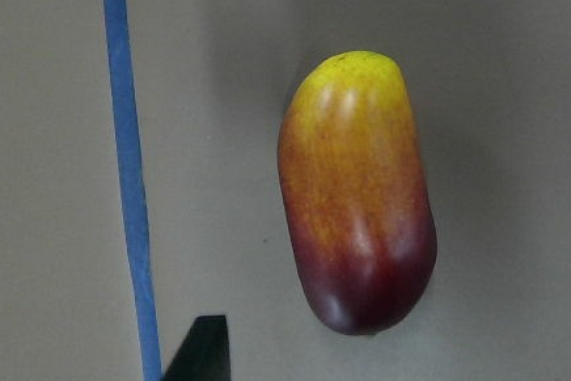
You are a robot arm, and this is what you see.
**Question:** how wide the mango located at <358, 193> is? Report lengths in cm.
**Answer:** 6.4 centimeters

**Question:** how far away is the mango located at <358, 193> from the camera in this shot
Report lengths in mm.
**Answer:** 259 millimeters

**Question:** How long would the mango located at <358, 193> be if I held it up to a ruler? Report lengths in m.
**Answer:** 0.124 meters

